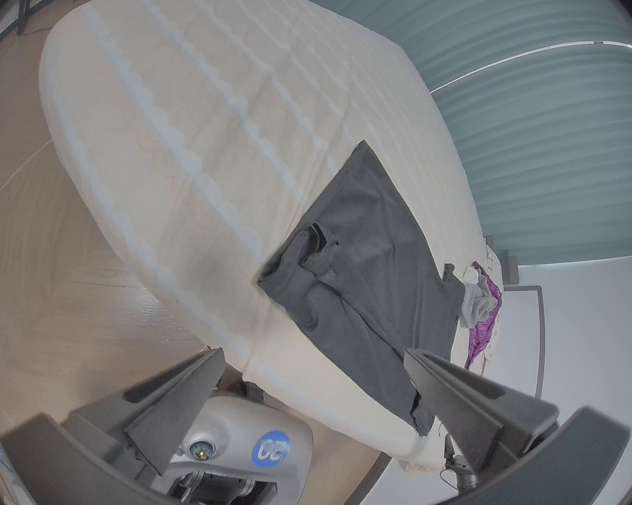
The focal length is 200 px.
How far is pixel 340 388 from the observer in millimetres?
216

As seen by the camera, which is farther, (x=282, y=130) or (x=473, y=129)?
(x=473, y=129)

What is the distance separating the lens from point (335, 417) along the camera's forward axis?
0.220 meters

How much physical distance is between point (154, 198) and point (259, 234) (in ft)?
0.312

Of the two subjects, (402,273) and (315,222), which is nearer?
(315,222)

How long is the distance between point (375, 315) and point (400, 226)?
15.6 centimetres

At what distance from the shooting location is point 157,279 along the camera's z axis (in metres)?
0.132

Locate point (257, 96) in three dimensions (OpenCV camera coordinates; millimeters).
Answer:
(-66, -176, 182)

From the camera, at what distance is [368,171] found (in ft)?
0.906

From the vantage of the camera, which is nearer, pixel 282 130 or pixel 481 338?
pixel 282 130

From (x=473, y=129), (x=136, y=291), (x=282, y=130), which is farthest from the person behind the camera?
(x=473, y=129)

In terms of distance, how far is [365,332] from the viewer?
238mm

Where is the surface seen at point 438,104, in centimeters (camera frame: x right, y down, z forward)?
(86.9, -106.4, 106.7)

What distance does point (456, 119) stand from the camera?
3.492ft

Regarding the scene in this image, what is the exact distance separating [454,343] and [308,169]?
683 millimetres

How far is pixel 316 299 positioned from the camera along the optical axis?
194 mm

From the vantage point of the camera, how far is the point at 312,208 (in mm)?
211

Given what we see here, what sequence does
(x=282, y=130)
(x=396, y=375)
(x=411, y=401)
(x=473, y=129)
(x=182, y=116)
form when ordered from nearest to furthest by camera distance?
1. (x=182, y=116)
2. (x=282, y=130)
3. (x=396, y=375)
4. (x=411, y=401)
5. (x=473, y=129)

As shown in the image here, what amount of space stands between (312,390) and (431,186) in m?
0.552

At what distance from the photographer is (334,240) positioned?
21.6 centimetres

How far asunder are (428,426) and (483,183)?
5.510 ft

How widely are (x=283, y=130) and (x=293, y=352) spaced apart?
0.793 ft

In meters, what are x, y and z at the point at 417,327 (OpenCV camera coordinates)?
(0.198, 0.143, 0.340)
